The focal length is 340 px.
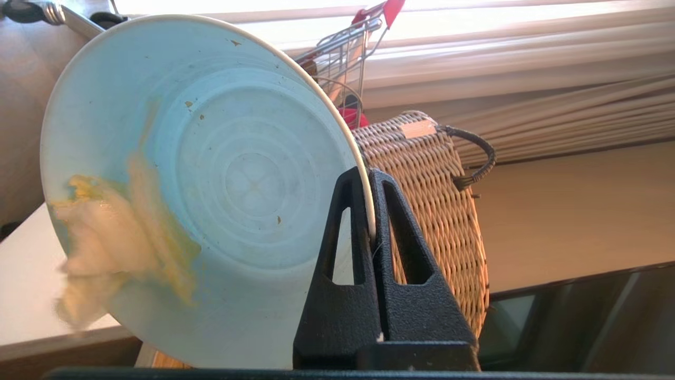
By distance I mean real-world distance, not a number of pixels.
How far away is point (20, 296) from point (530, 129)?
144.5cm

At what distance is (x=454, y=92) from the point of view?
4.047 ft

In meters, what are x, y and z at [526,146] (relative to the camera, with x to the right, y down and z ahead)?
(0.707, -0.172, 1.268)

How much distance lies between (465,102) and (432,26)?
11.59 inches

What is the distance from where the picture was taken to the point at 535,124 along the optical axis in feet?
4.098

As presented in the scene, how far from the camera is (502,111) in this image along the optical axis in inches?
48.79

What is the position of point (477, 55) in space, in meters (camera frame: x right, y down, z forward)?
(0.496, -0.488, 1.199)

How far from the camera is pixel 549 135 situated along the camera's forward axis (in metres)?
1.259

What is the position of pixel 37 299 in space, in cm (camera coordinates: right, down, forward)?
(-39.6, 14.1, 44.0)

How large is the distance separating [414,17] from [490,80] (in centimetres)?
35.3

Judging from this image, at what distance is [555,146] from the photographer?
1.272m

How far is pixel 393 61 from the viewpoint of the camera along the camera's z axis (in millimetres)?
1222

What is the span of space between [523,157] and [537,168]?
0.066 meters

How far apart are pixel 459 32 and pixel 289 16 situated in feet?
2.117

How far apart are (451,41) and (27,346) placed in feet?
4.332

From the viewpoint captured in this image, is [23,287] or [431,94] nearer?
[23,287]

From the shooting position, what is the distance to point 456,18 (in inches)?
46.63

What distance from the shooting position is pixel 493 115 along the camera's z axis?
1.245m

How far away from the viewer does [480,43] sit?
1.199 metres
